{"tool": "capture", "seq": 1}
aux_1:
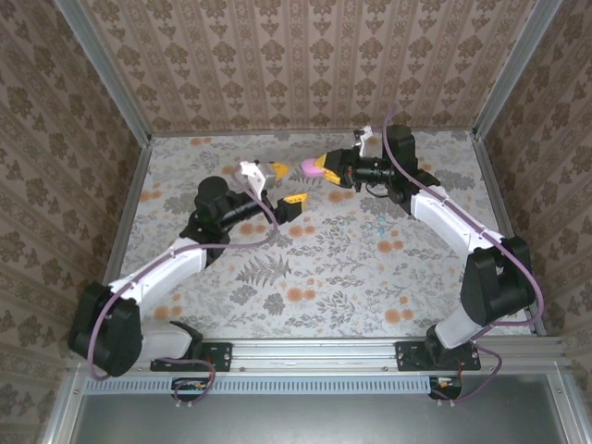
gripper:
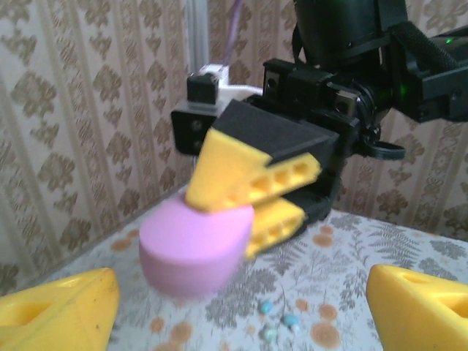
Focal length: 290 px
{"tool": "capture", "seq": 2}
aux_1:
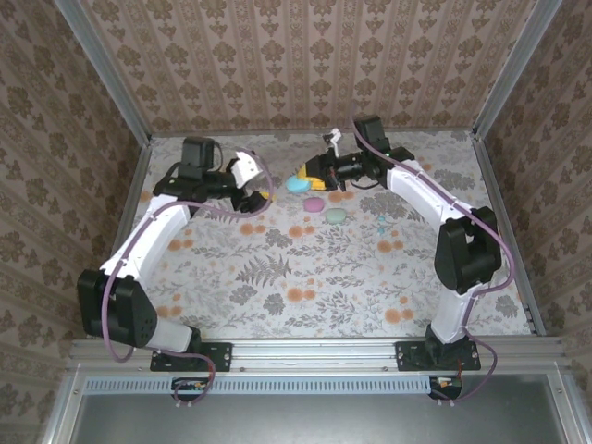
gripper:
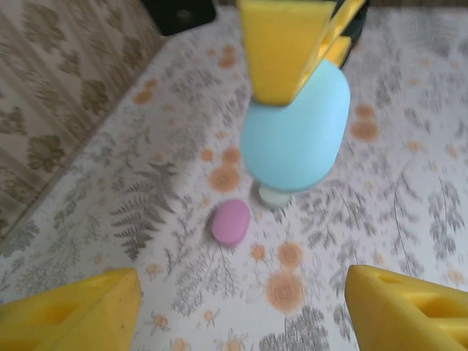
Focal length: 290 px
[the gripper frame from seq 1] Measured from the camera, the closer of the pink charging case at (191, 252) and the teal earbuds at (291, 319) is the pink charging case.
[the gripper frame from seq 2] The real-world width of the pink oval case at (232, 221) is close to 4.3cm.
